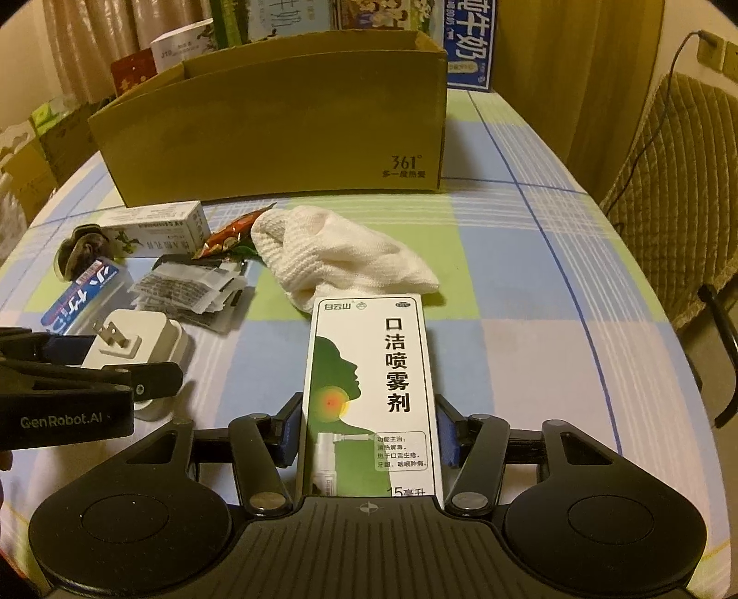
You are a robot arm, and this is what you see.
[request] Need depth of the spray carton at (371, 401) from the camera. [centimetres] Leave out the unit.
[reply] 12.6
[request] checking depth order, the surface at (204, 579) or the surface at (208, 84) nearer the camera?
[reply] surface at (204, 579)
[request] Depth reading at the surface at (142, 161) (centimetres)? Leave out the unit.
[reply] 25.8
